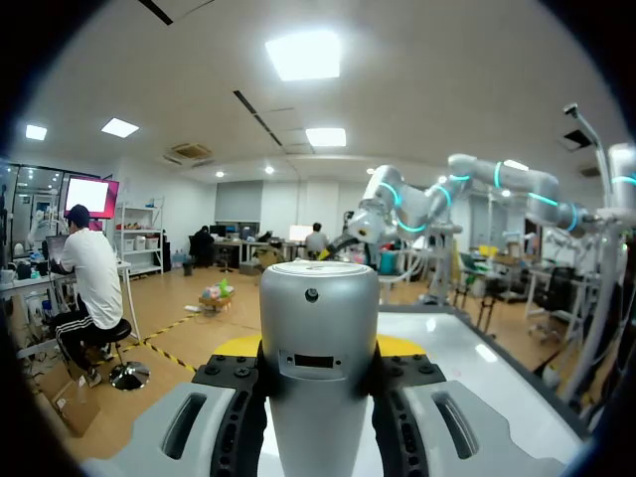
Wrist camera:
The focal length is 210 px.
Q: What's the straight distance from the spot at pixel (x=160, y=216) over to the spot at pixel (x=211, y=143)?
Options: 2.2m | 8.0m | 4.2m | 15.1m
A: 2.2m
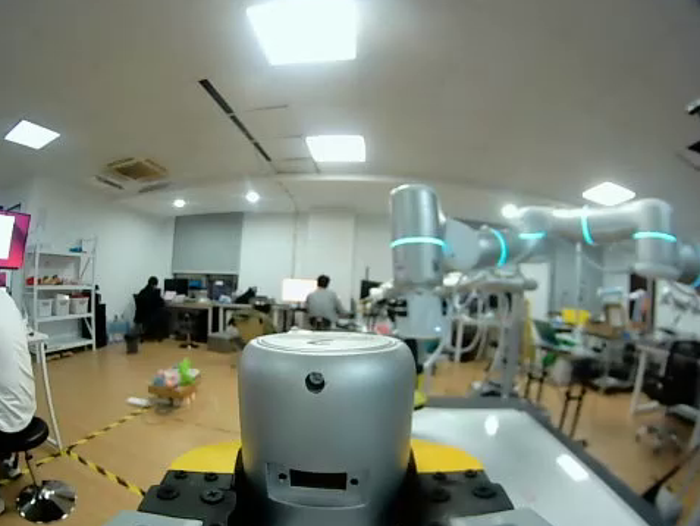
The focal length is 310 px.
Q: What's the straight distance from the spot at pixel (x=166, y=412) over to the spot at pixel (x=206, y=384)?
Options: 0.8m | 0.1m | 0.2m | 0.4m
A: 0.8m
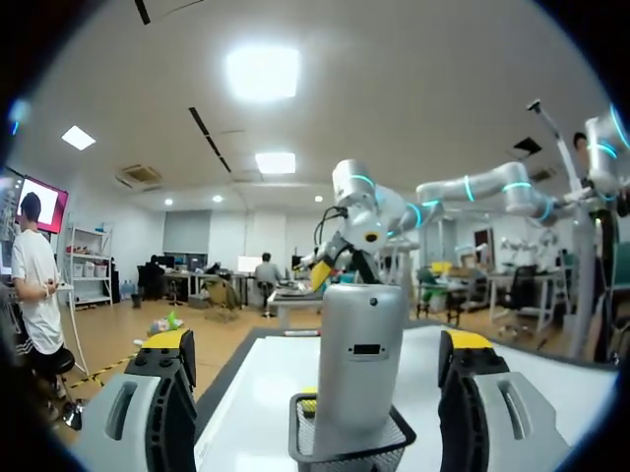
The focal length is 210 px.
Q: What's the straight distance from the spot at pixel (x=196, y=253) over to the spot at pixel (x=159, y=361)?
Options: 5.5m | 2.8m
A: 5.5m
